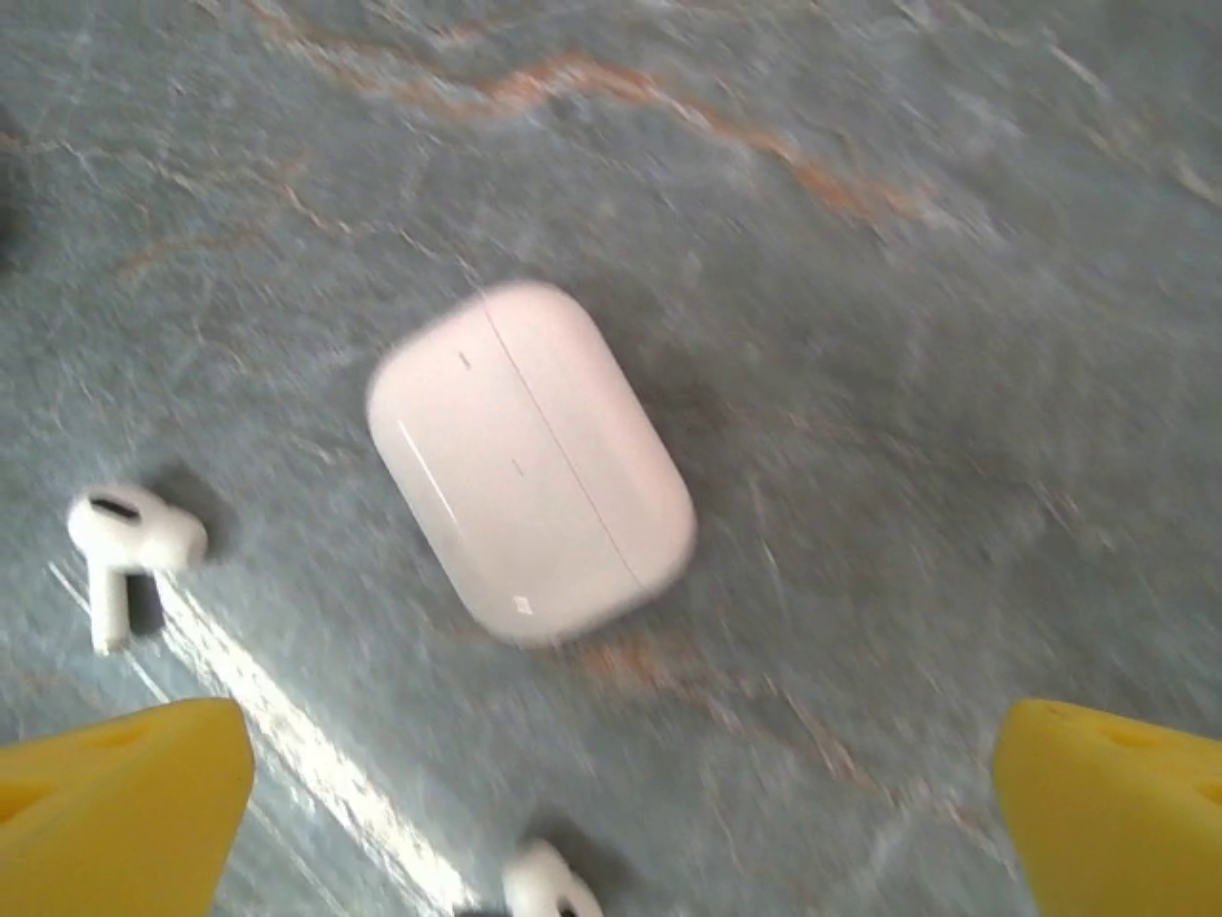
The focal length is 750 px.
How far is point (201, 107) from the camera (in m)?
0.146
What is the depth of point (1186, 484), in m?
0.140
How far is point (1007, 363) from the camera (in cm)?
14.1
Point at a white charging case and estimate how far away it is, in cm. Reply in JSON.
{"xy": [524, 453], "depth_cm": 12.5}
